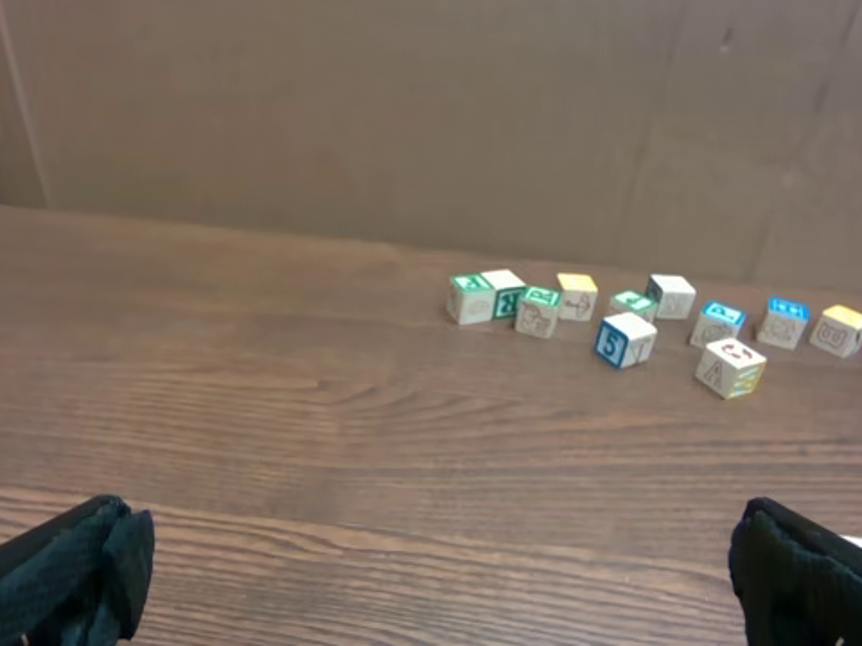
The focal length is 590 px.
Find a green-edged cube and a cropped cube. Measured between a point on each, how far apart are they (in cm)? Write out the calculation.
Green-edged cube: pixel (539, 304), depth ~ 46.6 cm
Cropped cube: pixel (624, 343), depth ~ 43.8 cm
Offset across the image ~ 6.6 cm
Depth offset = 46.6 - 43.8 = 2.8 cm
Distance = sqrt(offset across the image**2 + depth offset**2) = sqrt(6.6**2 + 2.8**2) = 7.2 cm
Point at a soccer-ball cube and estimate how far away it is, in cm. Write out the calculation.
Location: (787, 314)
Edge pixels: (777, 344), (788, 303)
Size in pixels = sqrt((788 - 777)**2 + (344 - 303)**2) = 42 px
Physical size ~ 3.6 cm
Depth = focal length * physical size / size in pixels = 590 * 3.6 / 42 = 50.6 cm
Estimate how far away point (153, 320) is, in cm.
45.4
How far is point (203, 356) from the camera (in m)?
0.419
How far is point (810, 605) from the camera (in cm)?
6.9
